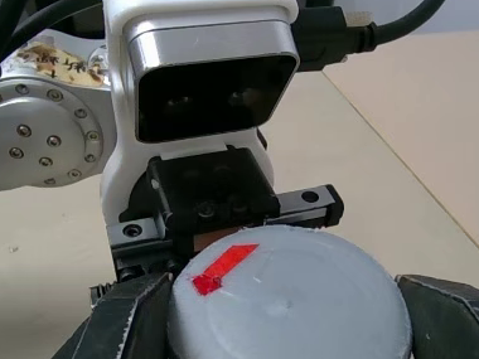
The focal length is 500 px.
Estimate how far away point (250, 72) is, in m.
0.126
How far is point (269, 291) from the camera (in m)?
0.096
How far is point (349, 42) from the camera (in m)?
0.148
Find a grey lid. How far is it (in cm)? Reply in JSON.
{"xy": [291, 357], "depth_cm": 8.6}
